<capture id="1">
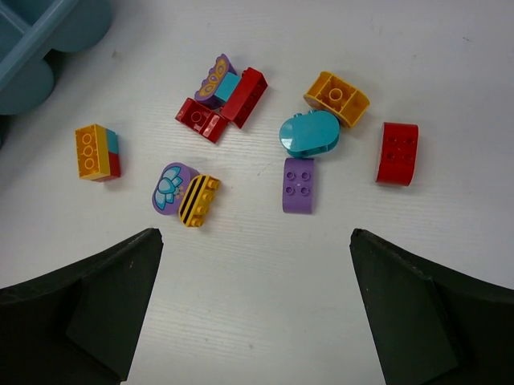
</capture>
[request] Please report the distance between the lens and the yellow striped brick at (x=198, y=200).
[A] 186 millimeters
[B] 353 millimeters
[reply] B
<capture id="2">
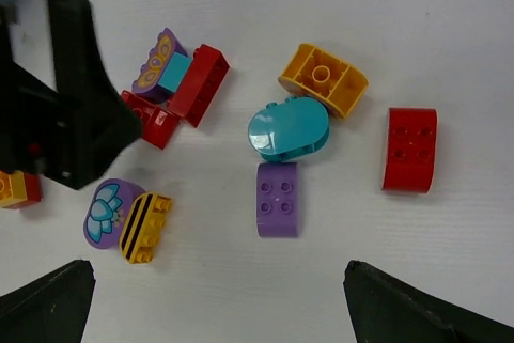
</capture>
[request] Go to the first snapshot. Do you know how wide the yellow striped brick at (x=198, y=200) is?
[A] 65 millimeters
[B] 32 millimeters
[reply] B
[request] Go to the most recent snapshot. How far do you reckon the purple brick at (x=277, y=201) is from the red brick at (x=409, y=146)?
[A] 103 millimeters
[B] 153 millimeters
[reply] A
